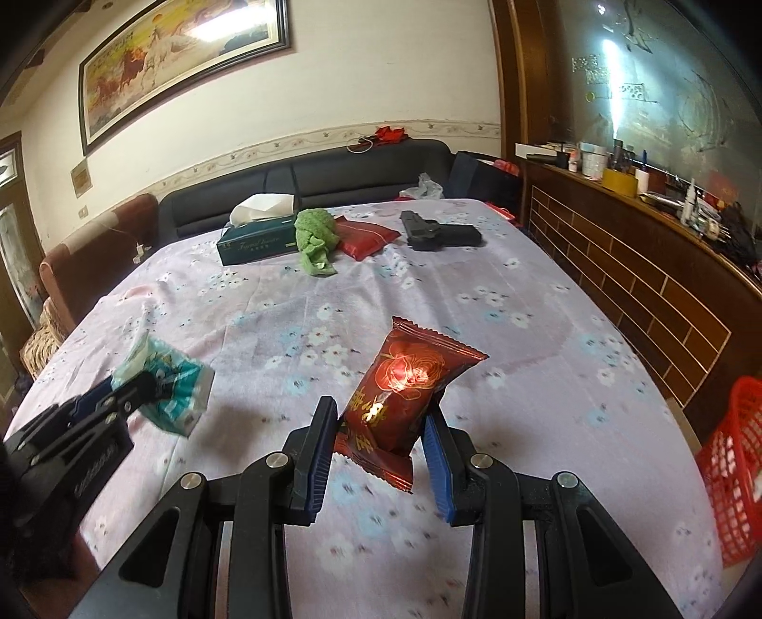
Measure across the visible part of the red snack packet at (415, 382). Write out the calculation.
True size ≈ 6.6 cm
Edges: (368, 472), (442, 333)
Apparent size = √((442 - 368)² + (472 - 333)²) = 157 px
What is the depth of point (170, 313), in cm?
35.5
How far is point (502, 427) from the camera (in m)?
0.185
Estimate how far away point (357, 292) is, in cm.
33.4
